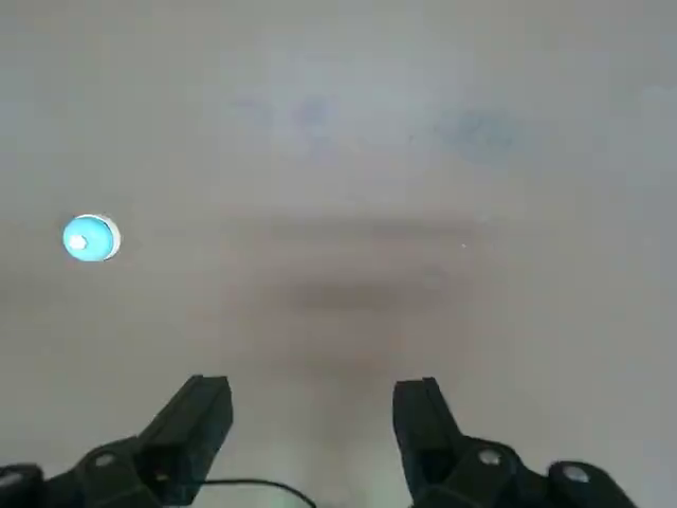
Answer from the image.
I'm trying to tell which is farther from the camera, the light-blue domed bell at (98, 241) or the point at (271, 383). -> the point at (271, 383)
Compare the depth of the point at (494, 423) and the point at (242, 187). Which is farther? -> the point at (494, 423)
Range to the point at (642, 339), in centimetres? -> 57.9 cm
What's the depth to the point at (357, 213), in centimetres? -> 53.4 cm
